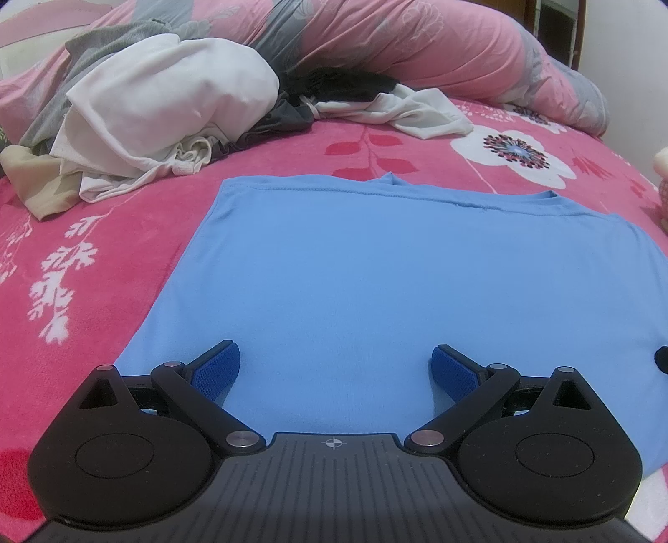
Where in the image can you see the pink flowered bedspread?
[105,259]

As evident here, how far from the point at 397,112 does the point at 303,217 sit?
0.298 meters

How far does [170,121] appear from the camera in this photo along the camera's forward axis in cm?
30.2

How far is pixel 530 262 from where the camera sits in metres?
0.211

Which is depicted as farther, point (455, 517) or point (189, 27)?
point (189, 27)

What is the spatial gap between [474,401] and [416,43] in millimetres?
679

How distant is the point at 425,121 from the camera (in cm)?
43.1

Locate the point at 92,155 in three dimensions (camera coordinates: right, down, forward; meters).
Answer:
(-0.283, -0.142, 0.263)

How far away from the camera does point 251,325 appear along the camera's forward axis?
0.525 feet

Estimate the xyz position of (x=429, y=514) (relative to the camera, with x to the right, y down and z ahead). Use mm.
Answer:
(16, 41, 41)

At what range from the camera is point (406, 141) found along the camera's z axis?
16.10 inches

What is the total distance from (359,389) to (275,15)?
2.033 ft

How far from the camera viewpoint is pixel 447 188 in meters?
0.295

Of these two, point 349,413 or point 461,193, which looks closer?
point 349,413

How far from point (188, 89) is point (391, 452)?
392 millimetres

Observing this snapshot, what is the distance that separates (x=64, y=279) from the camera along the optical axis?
7.28 inches

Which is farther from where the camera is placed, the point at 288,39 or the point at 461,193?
the point at 288,39

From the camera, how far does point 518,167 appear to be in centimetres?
37.5
